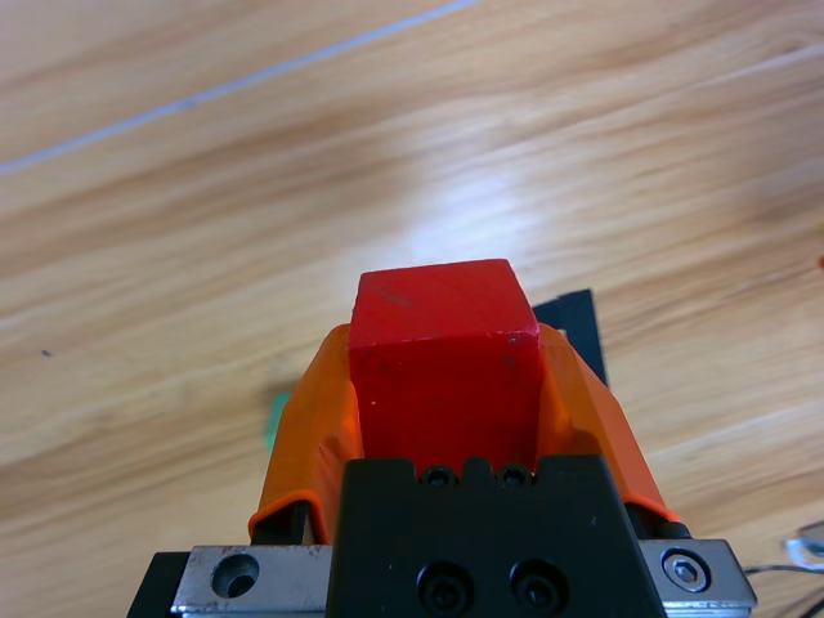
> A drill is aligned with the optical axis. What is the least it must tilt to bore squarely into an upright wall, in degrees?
68°
